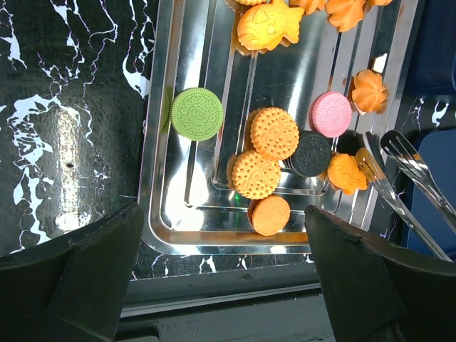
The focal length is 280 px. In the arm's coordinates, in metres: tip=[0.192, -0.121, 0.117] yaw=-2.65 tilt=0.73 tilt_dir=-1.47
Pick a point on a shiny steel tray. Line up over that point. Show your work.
Shiny steel tray: at (195, 216)
Going straight down, the gripper lands at: (187, 172)
Gap right in the image ~ 0.007 m
Gap up in the image ~ -0.044 m
Image right, in the arm's axes = (cos(yaw), sin(yaw)) = (cos(-2.65), sin(-2.65)) = (-0.882, -0.472)
Image up, in the arm's axes = (-sin(yaw), cos(yaw)) = (0.472, -0.882)
Move = gap right * image right + gap up * image up = 0.007 * (-0.882, -0.472) + (-0.044) * (0.472, -0.882) = (-0.027, 0.036) m
Goal = tip + move = (0.192, -0.121) + (-0.027, 0.036) = (0.165, -0.085) m
Length of the move = sqrt((-0.027)**2 + 0.036**2) = 0.045 m
Already lined up (within 0.02 m)? 0.045 >= 0.02, so no
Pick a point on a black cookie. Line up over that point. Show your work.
Black cookie: at (311, 158)
Going straight down, the gripper lands at: (187, 172)
Gap right in the image ~ 0.119 m
Gap up in the image ~ 0.010 m
Image right, in the arm's axes = (cos(yaw), sin(yaw)) = (cos(-2.65), sin(-2.65)) = (-0.882, -0.472)
Image up, in the arm's axes = (-sin(yaw), cos(yaw)) = (0.472, -0.882)
Move = gap right * image right + gap up * image up = 0.119 * (-0.882, -0.472) + 0.010 * (0.472, -0.882) = (-0.100, -0.065) m
Goal = tip + move = (0.192, -0.121) + (-0.100, -0.065) = (0.092, -0.186) m
Length of the move = sqrt((-0.100)**2 + (-0.065)**2) = 0.119 m
Already lined up (within 0.02 m)? 0.119 >= 0.02, so no
